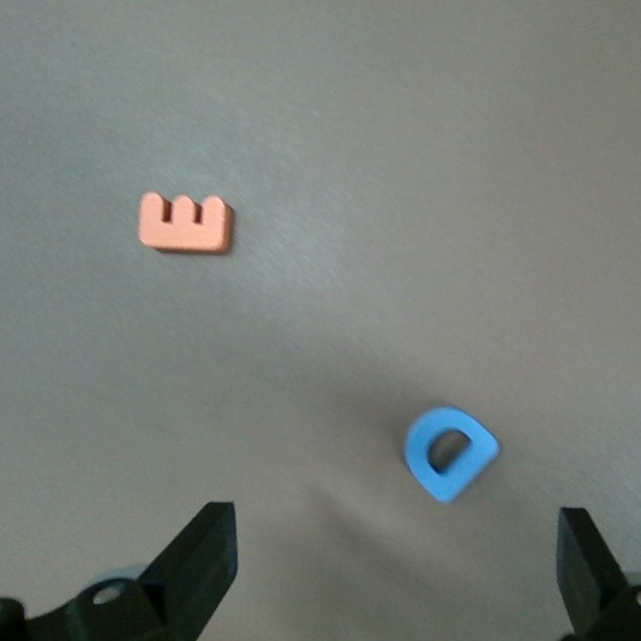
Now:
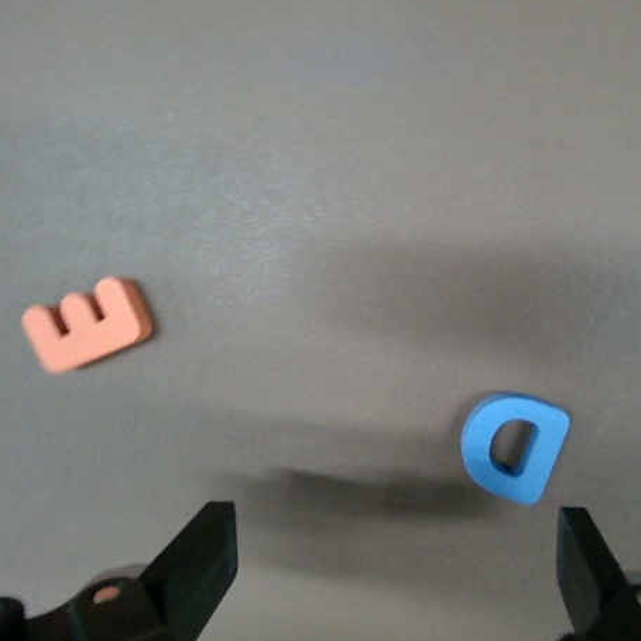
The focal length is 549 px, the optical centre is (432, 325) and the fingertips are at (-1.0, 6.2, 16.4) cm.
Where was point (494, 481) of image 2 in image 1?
[423, 472]
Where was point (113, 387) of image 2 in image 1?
[178, 277]
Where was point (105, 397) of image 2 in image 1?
[167, 280]
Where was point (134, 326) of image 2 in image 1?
[217, 239]
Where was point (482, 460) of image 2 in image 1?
[419, 453]
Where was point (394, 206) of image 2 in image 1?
[436, 238]
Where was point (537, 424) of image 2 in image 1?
[473, 442]
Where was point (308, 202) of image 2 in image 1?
[379, 210]
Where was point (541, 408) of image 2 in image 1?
[482, 429]
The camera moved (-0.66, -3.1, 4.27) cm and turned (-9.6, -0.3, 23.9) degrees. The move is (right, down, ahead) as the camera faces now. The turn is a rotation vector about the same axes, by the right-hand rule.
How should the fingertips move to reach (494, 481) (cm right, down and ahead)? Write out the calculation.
Same point in image 1: (423, 472)
Lens distortion: small
With the camera's turn undone = (423, 472) rotated by (9.6, 0.3, -23.9) degrees = (466, 370)
Parallax in y = 370 − 481 = -111 px
Pixels from centre = 370 − 325 = 45 px
Depth = (focal length × move down − pixels from centre × move ahead) ÷ parallax = (549 × (-3.1) − 45 × 4.27) ÷ (-111) = (-1701.9 − 192.15) ÷ (-111) = -1894.05 ÷ (-111) = 17.1 cm
Right of the camera = (x − centre x) × depth ÷ focal length = (494 − 432) × 17.1 ÷ 549 = 1.9 cm
Down from the camera = (y − centre y) × depth ÷ focal length = (481 − 325) × 17.1 ÷ 549 = 4.9 cm
Offset = (right, down, depth) − fingertips = (1.9, 4.9, 17.1) − (-1.0, 6.2, 16.4) = (2.9, -1.3, 0.7) cm
Between the fingers? maybe
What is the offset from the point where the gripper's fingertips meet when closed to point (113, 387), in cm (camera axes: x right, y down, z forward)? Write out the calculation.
Same point in image 1: (178, 277)
Lens distortion: small
With the camera's turn undone = (178, 277) rotated by (9.6, 0.3, -23.9) degrees = (162, 294)
Parallax in y = 294 − 387 = -93 px
Pixels from centre = 294 − 325 = -31 px
Depth = (focal length × move down − pixels from centre × move ahead) ÷ parallax = (549 × (-3.1) − (-31) × 4.27) ÷ (-93) = (-1701.9 − (-132.37)) ÷ (-93) = -1569.53 ÷ (-93) = 16.9 cm
Right of the camera = (x − centre x) × depth ÷ focal length = (113 − 432) × 16.9 ÷ 549 = -9.8 cm
Down from the camera = (y − centre y) × depth ÷ focal length = (387 − 325) × 16.9 ÷ 549 = 1.9 cm
Offset = (right, down, depth) − fingertips = (-9.8, 1.9, 16.9) − (-1.0, 6.2, 16.4) = (-8.8, -4.3, 0.5) cm
Between the fingers? no
